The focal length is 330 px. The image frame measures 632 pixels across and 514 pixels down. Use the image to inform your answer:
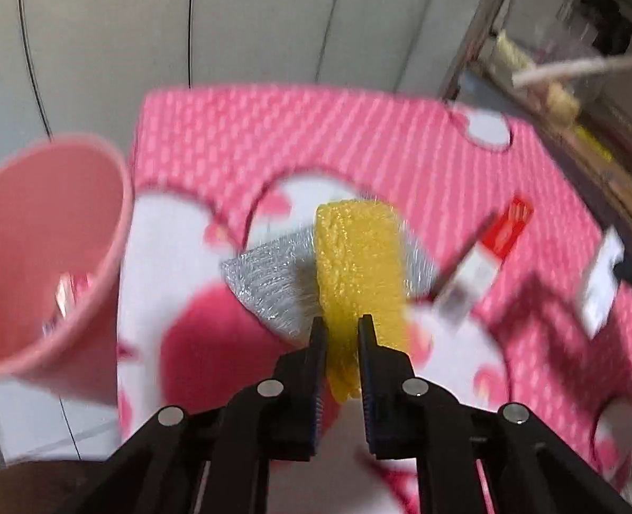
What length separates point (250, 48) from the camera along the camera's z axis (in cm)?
70.6

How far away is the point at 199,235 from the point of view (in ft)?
0.675

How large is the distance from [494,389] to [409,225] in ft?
0.453

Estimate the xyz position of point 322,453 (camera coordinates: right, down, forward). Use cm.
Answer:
(0.2, 10.2, 14.7)

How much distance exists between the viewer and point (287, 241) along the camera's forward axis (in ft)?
0.715

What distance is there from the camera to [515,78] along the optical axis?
16.00 inches

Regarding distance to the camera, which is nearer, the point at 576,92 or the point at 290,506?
the point at 290,506

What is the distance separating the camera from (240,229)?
216 mm

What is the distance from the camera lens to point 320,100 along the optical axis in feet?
1.008

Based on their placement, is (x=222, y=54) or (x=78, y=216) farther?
(x=222, y=54)

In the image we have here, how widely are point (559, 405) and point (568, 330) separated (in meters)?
0.074

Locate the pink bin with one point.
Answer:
(29, 256)

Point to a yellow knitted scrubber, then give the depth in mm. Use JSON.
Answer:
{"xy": [356, 276], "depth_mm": 143}

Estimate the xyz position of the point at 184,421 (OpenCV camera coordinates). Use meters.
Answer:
(-0.032, 0.039, 0.066)

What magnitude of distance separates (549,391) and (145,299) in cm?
28.1

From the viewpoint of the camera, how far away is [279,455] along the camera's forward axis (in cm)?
6.6

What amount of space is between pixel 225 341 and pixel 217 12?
750 millimetres

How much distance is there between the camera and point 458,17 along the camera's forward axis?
0.744 metres

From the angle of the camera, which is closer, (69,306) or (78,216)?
(78,216)
